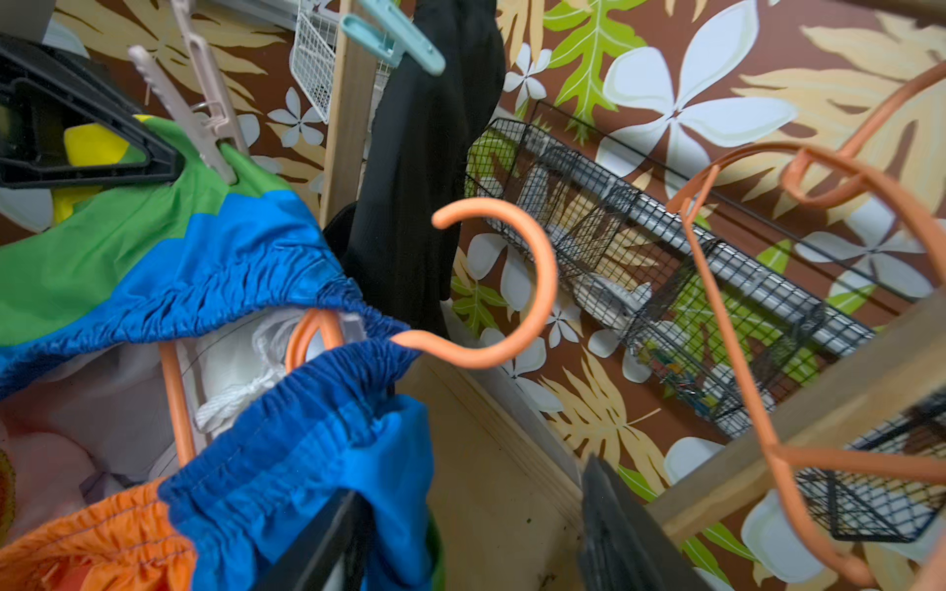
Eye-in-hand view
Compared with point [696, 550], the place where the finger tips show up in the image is higher.
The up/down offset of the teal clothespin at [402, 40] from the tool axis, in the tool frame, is 4.8 in up.
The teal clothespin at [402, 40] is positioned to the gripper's left.
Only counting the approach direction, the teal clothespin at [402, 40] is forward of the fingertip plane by 6.0 in.
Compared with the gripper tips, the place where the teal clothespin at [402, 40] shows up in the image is higher.
